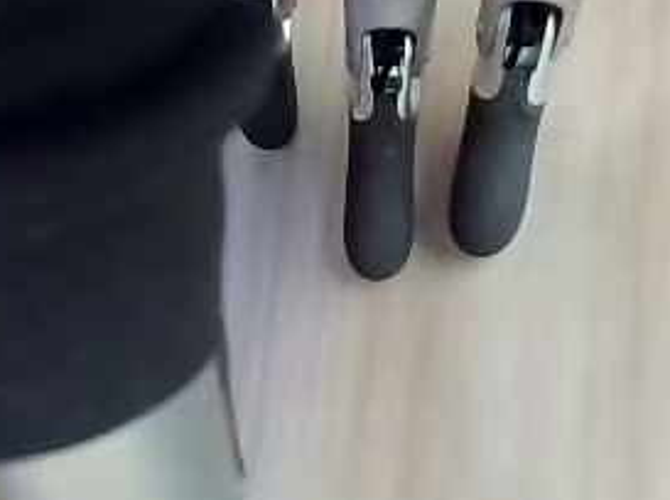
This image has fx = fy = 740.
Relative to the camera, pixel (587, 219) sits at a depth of 14.9 centimetres.
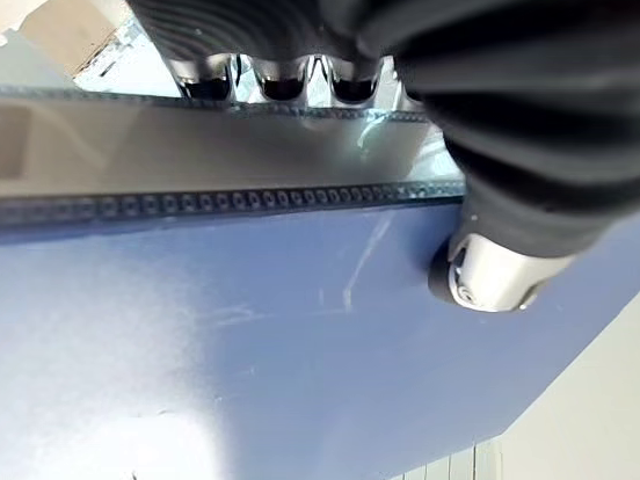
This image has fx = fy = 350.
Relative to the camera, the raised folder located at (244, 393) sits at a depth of 11.2 centimetres.
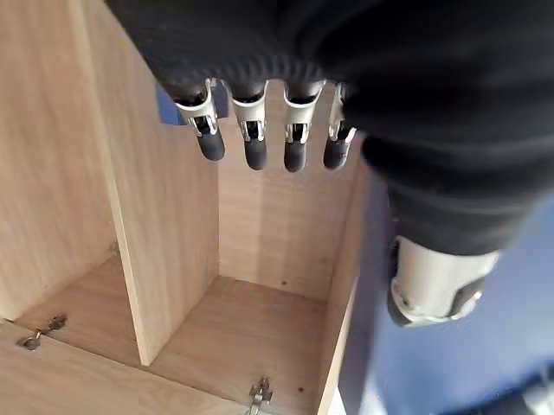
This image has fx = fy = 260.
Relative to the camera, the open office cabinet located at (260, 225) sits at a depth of 74.3 centimetres.
